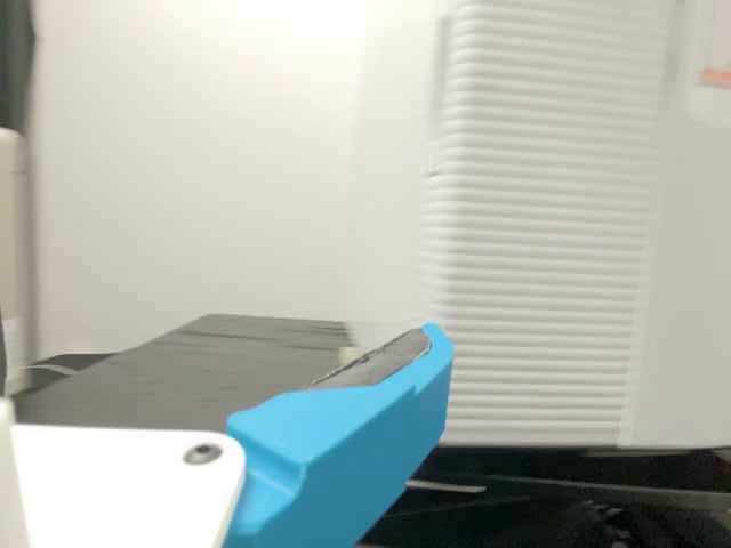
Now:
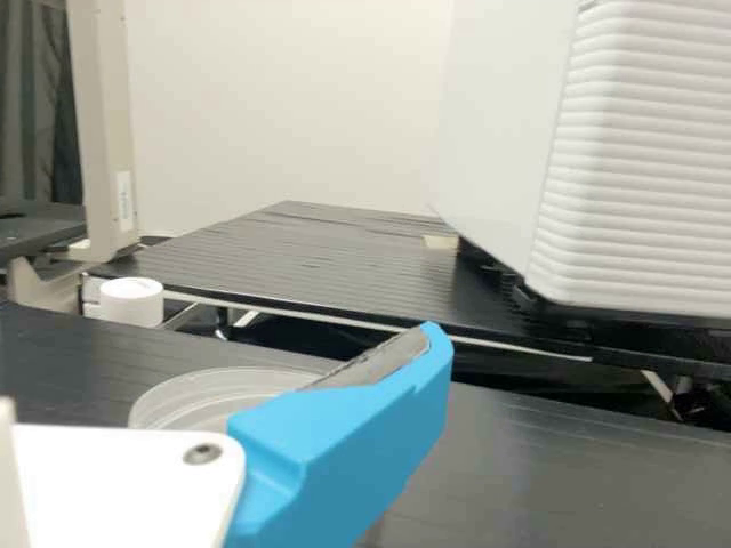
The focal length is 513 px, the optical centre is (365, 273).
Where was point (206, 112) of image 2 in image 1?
[130, 226]
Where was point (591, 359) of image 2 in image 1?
[485, 488]
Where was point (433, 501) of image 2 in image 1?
out of view
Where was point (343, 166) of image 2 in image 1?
[270, 273]
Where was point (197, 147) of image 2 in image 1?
[120, 260]
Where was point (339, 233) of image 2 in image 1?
[256, 352]
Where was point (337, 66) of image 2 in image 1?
[261, 181]
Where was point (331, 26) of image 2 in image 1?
[255, 146]
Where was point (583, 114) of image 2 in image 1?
[439, 269]
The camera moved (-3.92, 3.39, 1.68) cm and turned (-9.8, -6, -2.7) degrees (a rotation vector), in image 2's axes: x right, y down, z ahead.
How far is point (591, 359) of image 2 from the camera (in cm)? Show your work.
In image 1: (485, 488)
Lens distortion: small
With the camera's turn undone = (485, 488) rotated by (9.8, 6, 2.7) degrees = (527, 402)
Parallax in x = 527 - 591 = -64 px
Pixels from centre = 527 - 365 = 162 px
Depth = (focal length * move right - pixels from centre * move ahead) / parallax = (513 * (-3.92) - 162 * 1.68) / (-64) = (-2010.96 - 272.16) / (-64) = -2283.12 / (-64) = 35.7 cm
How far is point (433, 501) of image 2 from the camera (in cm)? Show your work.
In image 1: out of view, so can't triangulate
Estimated depth ≈ 18.8 cm
